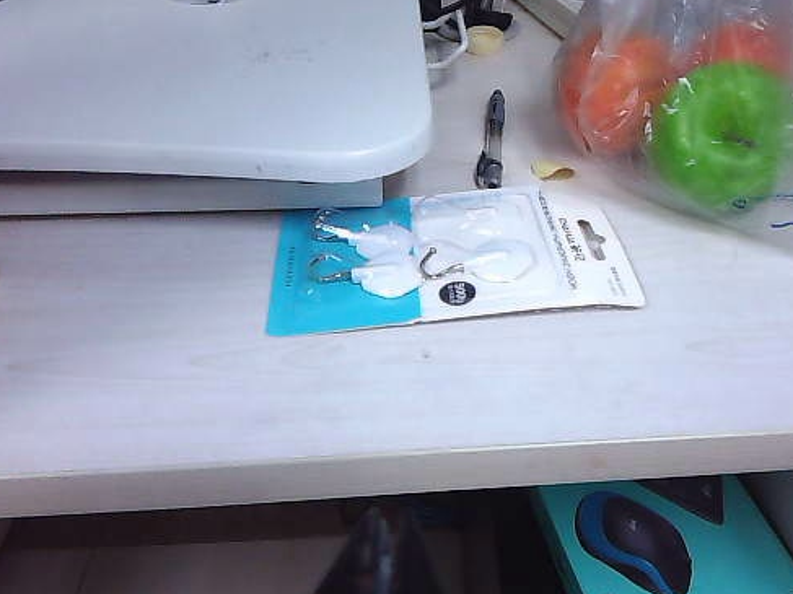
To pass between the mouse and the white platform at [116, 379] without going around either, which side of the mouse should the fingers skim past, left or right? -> left
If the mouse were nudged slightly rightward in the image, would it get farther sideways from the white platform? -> yes
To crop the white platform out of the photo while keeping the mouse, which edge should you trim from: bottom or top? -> top
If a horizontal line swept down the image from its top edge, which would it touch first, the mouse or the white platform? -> the white platform
